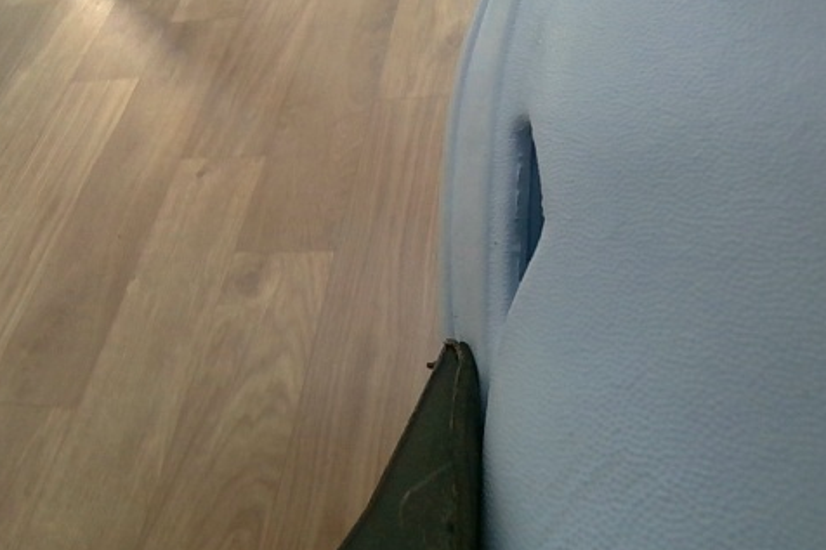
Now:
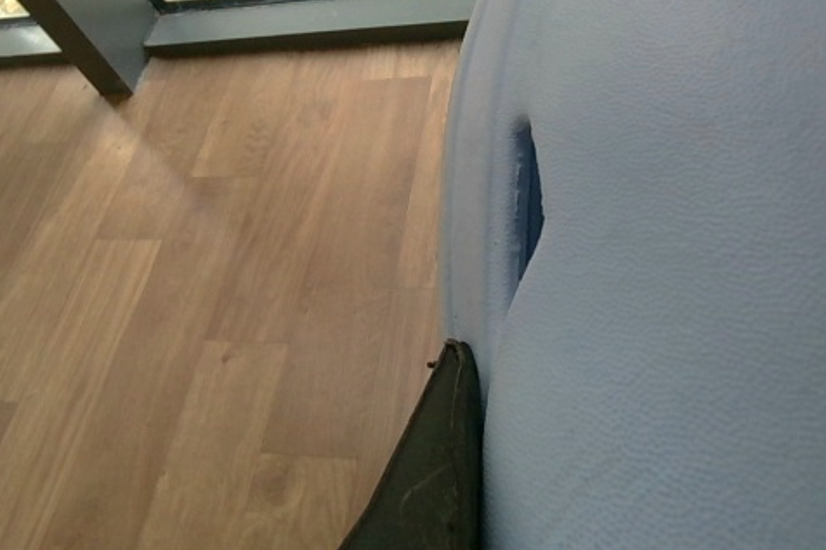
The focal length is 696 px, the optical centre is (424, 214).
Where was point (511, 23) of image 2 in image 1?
on the gripper
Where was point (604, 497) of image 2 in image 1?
on the gripper
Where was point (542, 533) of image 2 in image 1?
on the gripper
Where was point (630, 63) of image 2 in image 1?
moved
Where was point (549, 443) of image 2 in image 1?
on the gripper
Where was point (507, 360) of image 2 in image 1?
on the gripper
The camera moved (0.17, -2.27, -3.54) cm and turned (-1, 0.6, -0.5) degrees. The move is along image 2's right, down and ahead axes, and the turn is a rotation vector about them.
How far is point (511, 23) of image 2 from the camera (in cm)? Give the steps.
In image 1: it moves with the camera, so can't triangulate
Depth by eye ≈ 10.1 cm
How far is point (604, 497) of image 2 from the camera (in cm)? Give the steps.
In image 1: it moves with the camera, so can't triangulate
Depth by eye ≈ 6.3 cm
